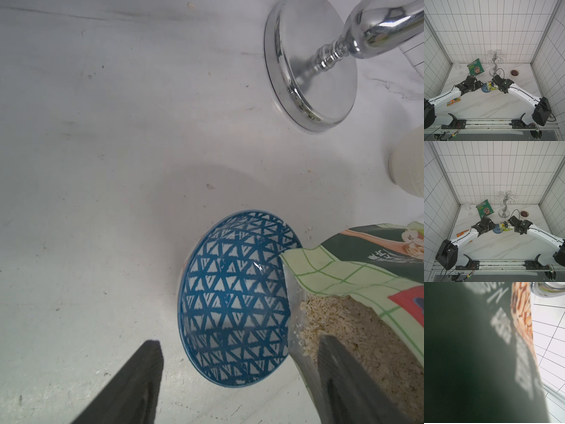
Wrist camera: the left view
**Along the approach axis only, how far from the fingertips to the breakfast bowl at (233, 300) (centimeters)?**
9.6 centimeters

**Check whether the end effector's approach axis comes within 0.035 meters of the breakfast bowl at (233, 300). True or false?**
false

